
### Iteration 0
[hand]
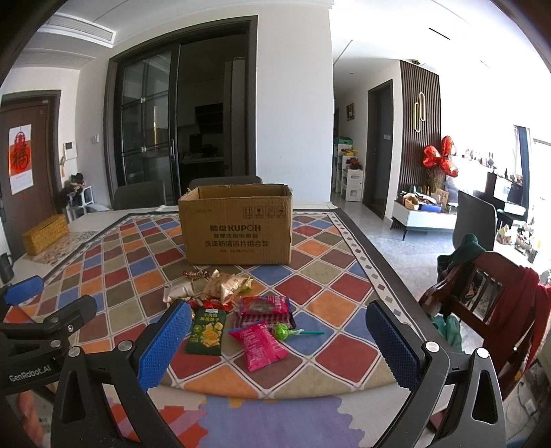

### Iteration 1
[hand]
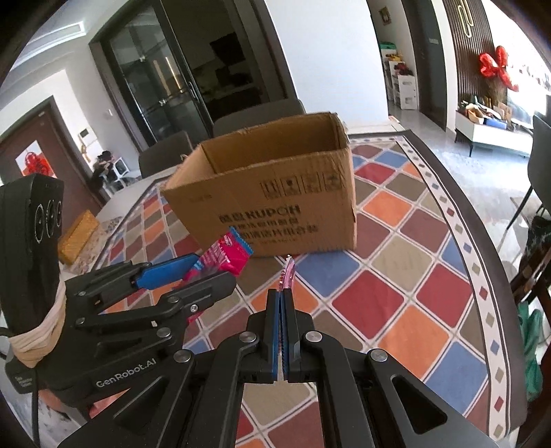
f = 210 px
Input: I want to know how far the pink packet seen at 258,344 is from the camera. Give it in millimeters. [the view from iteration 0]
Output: Approx. 244 millimeters.
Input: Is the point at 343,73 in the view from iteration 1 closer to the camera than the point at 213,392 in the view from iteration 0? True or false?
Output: False.
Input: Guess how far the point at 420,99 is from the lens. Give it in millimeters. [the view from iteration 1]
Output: Approx. 2237 millimeters.
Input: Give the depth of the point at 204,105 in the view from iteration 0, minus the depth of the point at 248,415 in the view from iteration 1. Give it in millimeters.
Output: 2881 millimeters.
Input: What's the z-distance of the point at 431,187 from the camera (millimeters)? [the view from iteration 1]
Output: Approx. 320 millimeters.
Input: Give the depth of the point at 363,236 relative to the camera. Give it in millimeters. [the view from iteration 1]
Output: Approx. 298 millimeters.
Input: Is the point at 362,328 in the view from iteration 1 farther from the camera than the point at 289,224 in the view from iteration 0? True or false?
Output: False.
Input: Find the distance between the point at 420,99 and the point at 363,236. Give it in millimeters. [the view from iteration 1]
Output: Approx. 3570 millimeters.
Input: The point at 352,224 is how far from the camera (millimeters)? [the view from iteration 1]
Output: Approx. 245 millimeters.
